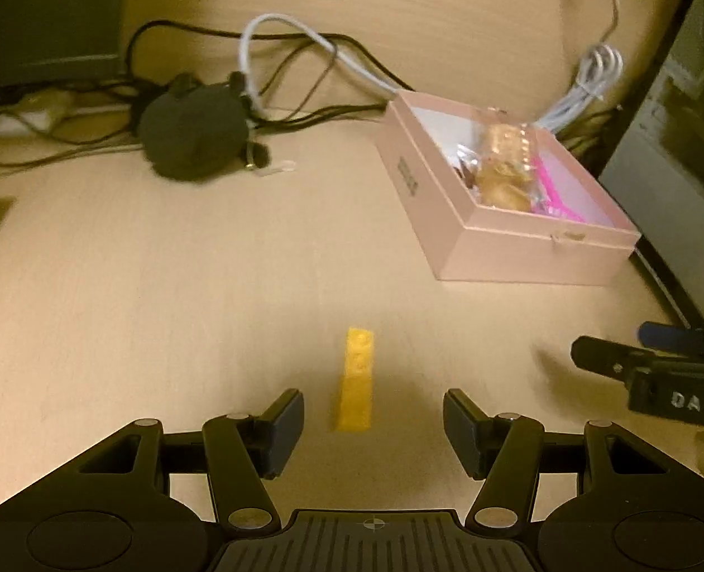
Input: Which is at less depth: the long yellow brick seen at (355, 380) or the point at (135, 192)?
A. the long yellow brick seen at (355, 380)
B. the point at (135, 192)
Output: A
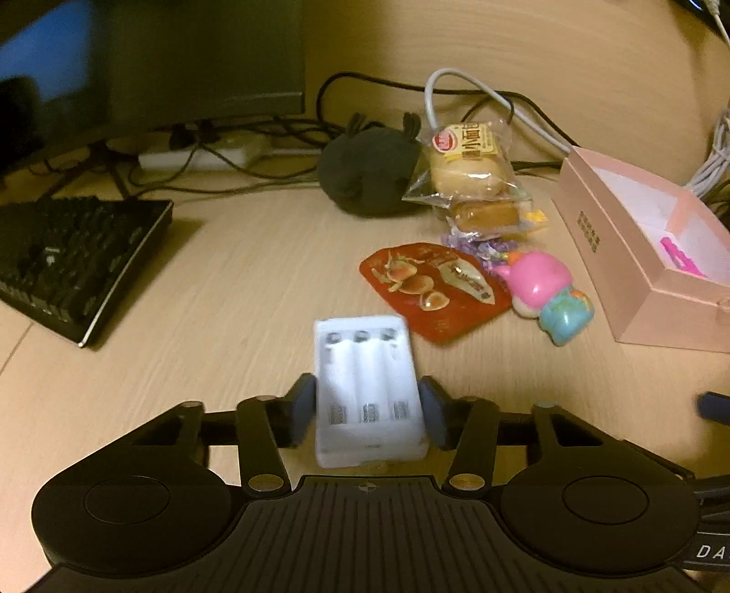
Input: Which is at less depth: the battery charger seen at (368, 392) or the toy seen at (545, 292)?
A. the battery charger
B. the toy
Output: A
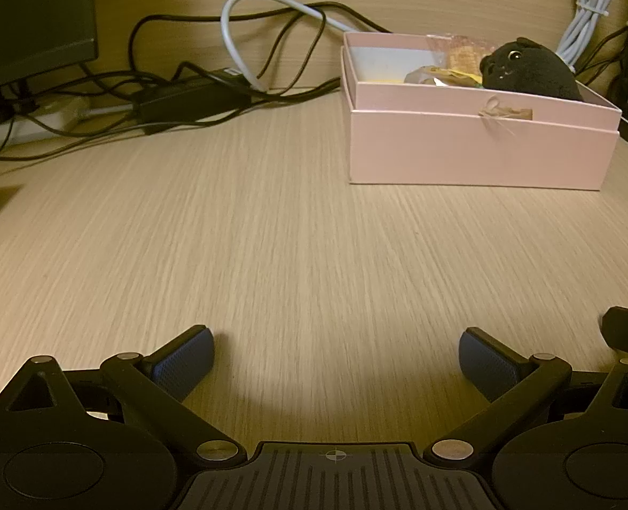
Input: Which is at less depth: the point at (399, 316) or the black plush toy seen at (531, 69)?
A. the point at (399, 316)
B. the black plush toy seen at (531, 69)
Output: A
